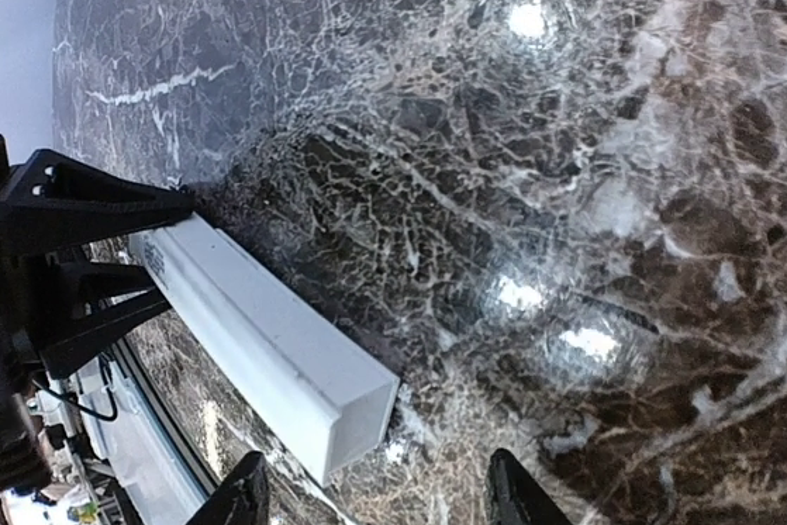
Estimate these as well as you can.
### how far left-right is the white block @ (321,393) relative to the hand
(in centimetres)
The left-right offset of the white block @ (321,393) with respect to the end effector is 1.4 cm left.

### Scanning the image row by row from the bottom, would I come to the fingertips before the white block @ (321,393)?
Yes.

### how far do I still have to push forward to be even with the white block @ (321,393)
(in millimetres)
For the fingertips to be even with the white block @ (321,393), the arm must advance 22 mm.

